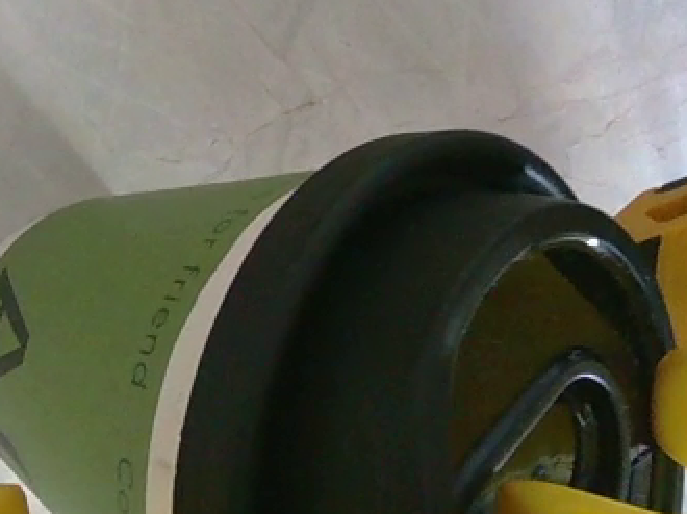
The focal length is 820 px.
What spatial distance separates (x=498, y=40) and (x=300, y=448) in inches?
9.67

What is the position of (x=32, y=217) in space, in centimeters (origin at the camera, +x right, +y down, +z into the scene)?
(-7.1, -0.9, 17.9)

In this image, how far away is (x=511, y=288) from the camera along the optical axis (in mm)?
100

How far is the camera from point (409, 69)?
0.27m

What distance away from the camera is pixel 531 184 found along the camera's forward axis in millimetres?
114

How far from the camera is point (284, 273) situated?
0.09 meters

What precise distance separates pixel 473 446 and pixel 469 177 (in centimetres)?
3.3

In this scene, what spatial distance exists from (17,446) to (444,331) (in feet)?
0.30

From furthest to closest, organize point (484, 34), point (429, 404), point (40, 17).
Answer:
1. point (484, 34)
2. point (40, 17)
3. point (429, 404)

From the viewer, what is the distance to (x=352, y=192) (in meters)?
0.09

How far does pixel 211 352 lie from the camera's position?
0.09 meters

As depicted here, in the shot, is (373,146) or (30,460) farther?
(30,460)

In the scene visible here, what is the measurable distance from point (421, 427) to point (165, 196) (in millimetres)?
78

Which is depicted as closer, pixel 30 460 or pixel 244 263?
pixel 244 263

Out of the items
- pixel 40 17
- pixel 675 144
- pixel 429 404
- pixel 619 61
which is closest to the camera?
pixel 429 404

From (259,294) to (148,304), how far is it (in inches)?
0.97

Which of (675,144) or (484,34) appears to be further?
(675,144)

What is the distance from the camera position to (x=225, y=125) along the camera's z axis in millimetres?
216

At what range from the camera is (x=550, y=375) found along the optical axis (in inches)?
4.07

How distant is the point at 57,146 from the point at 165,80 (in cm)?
3.4

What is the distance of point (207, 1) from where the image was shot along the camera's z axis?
0.21m

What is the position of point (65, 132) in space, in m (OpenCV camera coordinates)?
(-0.064, -0.029, 0.183)

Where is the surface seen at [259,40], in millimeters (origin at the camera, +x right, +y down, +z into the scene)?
(-23, -60, 221)
